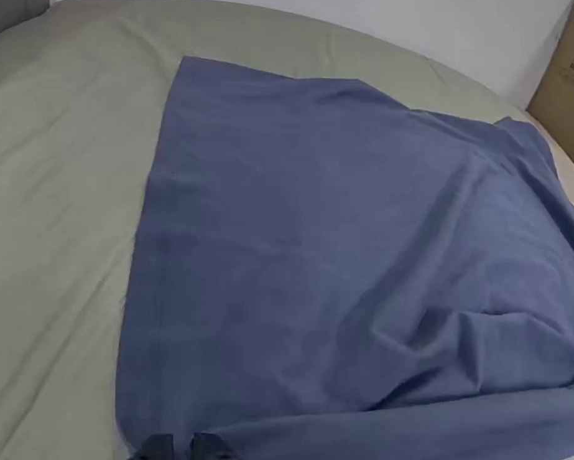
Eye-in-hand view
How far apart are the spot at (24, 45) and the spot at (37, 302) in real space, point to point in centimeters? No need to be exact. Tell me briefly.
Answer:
Somewhere around 51 cm.
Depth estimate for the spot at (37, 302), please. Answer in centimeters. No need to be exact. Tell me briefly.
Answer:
Somewhere near 14 cm.
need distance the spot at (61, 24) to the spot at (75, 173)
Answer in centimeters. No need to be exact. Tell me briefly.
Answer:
About 53 cm, straight-line.
